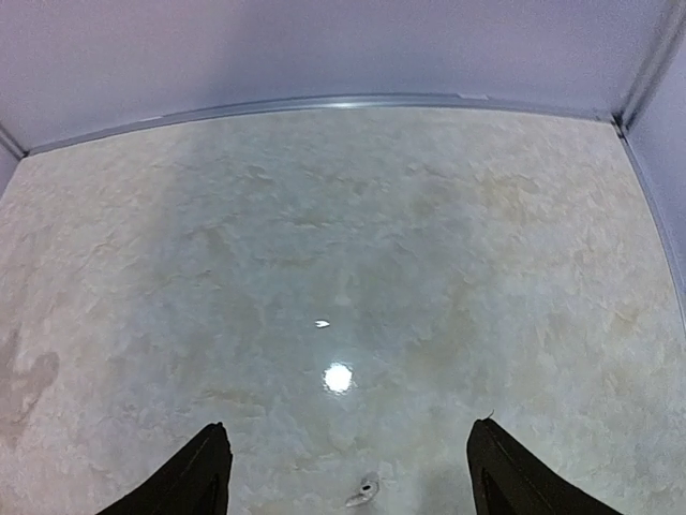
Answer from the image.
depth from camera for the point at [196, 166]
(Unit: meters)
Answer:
About 0.453 m
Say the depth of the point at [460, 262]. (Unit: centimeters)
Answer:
About 35.6 cm
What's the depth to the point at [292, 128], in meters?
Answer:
About 0.465 m
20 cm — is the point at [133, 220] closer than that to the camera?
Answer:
No
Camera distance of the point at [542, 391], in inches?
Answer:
About 11.4 in
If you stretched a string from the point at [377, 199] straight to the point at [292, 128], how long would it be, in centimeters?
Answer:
About 16.5 cm
